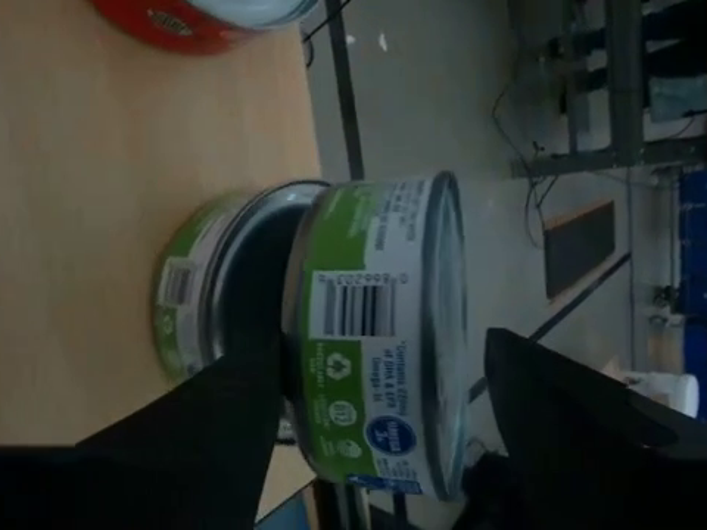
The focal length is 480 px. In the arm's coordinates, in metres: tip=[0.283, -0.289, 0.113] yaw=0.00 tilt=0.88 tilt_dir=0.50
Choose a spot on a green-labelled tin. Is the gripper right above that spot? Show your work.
Green-labelled tin: pixel (371, 331)
Spot straight below the gripper: (385, 348)
Gap right in the picture ≈ -0.011 m
Gap up in the picture ≈ 0.005 m
Picture right, in the arm's axes = (cos(yaw), sin(yaw)) = (cos(0.00), sin(0.00)) = (1.000, 0.000)
Picture up, in the arm's axes = (-sin(yaw), cos(yaw)) = (0.000, 1.000)
Move = gap right * picture right + gap up * picture up = -0.011 * (1.000, 0.000) + 0.005 * (0.000, 1.000) = (-0.011, 0.005) m
New position = tip + move = (0.283, -0.289) + (-0.011, 0.005) = (0.272, -0.284) m
Length of the move = sqrt((-0.011)^2 + 0.005^2) = 0.012 m
Lined up (within 0.02 m)? 0.012 < 0.02, so yes
